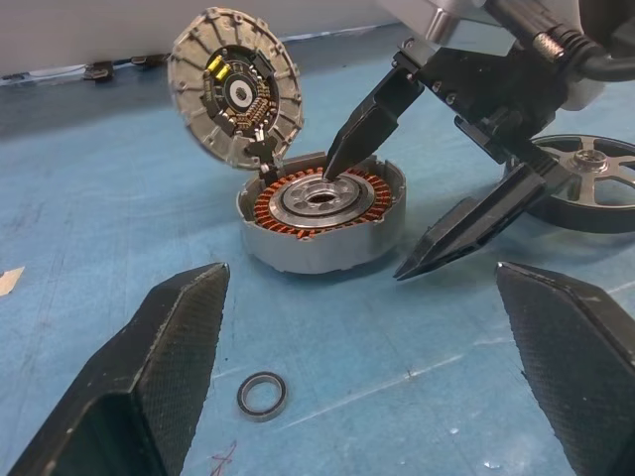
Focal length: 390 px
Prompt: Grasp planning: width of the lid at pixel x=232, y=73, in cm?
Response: 8.9 cm

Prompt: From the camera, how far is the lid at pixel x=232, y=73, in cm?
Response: 23.4 cm

